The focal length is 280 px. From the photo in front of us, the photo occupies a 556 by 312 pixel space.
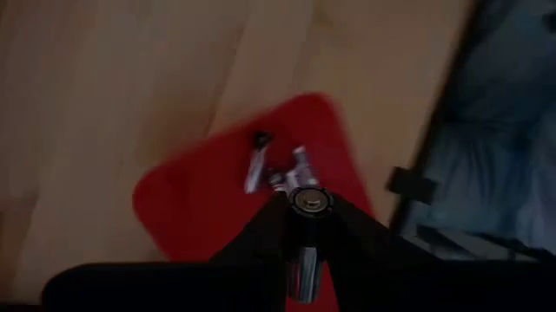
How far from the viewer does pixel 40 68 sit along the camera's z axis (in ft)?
0.569

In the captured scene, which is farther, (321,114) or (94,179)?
(321,114)

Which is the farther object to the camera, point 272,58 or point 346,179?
point 346,179

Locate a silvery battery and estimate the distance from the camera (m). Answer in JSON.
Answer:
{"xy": [306, 247], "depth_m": 0.089}

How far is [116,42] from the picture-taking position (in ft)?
0.605

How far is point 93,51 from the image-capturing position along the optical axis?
181 mm

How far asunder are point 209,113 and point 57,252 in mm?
142

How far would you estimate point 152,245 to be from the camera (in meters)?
0.213

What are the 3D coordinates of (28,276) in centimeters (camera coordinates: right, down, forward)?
(-17.0, 8.0, 18.9)

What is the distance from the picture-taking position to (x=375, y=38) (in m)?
0.247

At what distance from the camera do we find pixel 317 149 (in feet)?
0.799

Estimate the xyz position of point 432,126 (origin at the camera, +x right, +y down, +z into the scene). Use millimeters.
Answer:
(155, -32, 284)

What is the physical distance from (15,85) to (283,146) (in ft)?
0.590

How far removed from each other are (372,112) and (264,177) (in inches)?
4.59

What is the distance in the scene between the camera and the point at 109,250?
0.667ft

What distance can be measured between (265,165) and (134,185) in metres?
0.098

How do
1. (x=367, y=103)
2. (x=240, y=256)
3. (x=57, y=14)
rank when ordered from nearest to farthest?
(x=240, y=256)
(x=57, y=14)
(x=367, y=103)

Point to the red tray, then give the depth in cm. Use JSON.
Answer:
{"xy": [200, 199], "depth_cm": 22.0}

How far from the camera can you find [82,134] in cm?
18.6
